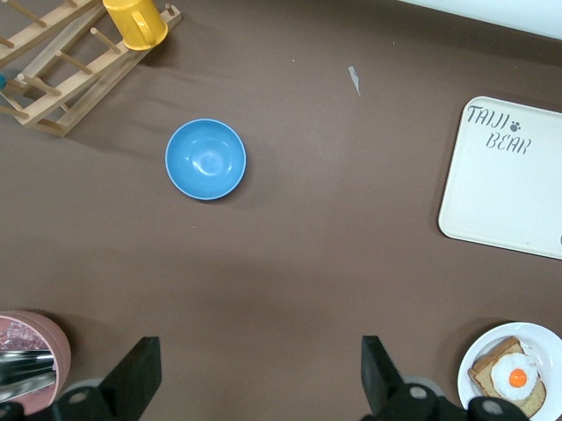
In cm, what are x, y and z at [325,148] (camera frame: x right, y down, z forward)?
(7.5, -11.9, 61.8)

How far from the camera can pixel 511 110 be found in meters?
0.62

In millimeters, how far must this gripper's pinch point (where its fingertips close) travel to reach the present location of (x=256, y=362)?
530

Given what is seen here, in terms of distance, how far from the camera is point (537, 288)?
25.48 inches

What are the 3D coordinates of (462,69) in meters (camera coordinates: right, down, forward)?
(0.324, -0.263, 0.612)

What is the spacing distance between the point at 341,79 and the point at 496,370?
0.60m

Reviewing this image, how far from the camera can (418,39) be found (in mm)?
606

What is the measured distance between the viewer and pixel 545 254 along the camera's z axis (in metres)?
0.64

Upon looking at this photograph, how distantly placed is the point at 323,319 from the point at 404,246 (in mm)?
204

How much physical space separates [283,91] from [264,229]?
0.25 m

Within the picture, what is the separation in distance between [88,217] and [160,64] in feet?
1.00

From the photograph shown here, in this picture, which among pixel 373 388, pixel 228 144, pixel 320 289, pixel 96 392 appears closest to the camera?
pixel 96 392

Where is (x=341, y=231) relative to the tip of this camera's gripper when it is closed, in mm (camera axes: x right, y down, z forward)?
(116, -31, 465)

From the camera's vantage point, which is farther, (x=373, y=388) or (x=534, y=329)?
(x=534, y=329)

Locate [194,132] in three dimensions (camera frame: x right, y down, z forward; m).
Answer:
(-0.152, -0.141, 0.579)

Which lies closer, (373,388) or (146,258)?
(373,388)

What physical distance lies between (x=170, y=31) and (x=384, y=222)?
51.4 cm

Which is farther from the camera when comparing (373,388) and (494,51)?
(494,51)

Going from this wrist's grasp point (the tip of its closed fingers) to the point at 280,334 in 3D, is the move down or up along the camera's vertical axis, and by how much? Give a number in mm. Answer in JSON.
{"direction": "down", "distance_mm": 165}

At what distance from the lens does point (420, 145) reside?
2.037 feet

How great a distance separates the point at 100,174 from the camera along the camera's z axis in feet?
2.00

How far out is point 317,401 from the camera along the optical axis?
653mm

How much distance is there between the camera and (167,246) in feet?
2.05

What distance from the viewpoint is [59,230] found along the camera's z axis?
0.62m

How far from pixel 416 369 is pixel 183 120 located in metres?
0.64

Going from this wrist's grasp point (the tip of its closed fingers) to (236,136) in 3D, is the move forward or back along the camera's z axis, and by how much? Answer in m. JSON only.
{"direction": "forward", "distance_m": 0.407}

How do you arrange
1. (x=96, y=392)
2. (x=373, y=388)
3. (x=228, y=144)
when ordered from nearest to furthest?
(x=96, y=392) → (x=373, y=388) → (x=228, y=144)
